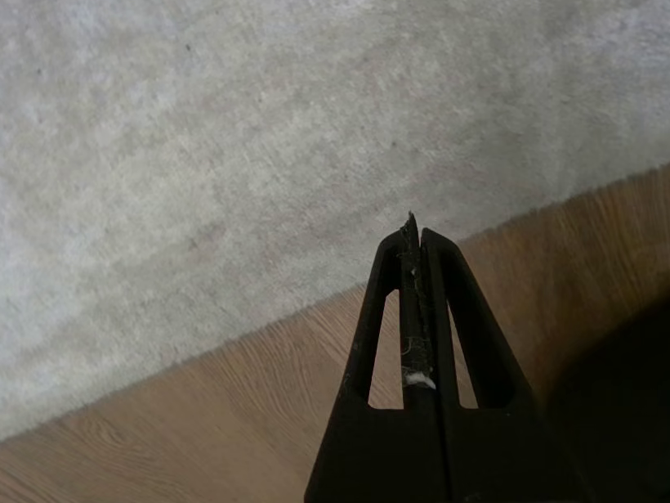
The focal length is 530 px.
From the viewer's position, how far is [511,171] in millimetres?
424

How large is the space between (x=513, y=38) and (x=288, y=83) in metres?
0.16

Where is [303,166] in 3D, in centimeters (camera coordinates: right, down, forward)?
(-2.4, -6.6, 42.1)

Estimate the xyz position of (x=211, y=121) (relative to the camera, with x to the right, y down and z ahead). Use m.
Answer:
(-0.090, -0.095, 0.401)

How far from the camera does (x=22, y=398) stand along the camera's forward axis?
56.3cm

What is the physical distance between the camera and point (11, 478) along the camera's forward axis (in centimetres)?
64.2

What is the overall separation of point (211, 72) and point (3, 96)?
0.483 ft

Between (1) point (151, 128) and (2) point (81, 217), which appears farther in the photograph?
(2) point (81, 217)

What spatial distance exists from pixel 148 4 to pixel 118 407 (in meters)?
0.41

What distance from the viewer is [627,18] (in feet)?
1.18

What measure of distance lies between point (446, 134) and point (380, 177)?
61 mm

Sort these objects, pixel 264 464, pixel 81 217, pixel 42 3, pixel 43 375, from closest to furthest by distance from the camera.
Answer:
pixel 42 3
pixel 81 217
pixel 43 375
pixel 264 464

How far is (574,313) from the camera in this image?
0.52 m

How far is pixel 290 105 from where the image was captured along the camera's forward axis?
1.296ft

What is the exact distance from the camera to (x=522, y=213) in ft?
1.45

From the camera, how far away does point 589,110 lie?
39.5 centimetres

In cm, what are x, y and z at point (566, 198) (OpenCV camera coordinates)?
(19.4, -4.5, 43.3)

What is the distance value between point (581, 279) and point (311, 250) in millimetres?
262

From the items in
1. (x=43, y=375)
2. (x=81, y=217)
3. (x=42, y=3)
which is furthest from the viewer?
(x=43, y=375)

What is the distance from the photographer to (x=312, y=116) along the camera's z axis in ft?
1.31

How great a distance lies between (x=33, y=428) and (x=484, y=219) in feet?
1.74

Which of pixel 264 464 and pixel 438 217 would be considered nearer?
pixel 438 217

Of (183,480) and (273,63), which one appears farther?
(183,480)
